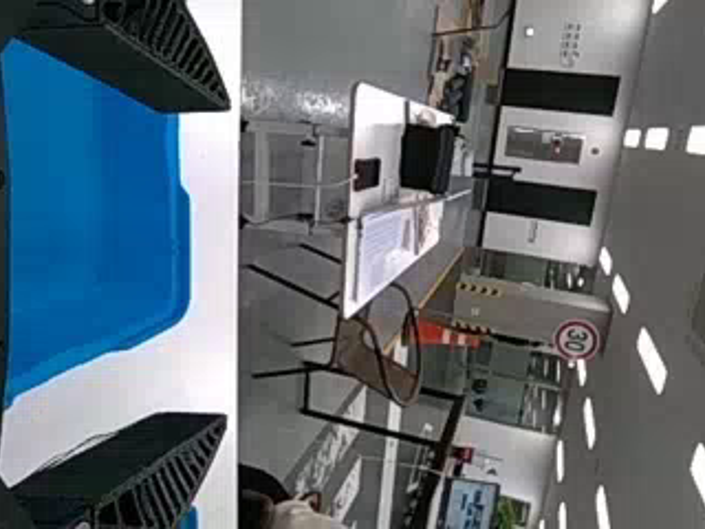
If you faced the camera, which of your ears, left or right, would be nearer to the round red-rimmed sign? Left
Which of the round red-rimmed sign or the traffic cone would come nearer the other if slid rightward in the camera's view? The traffic cone
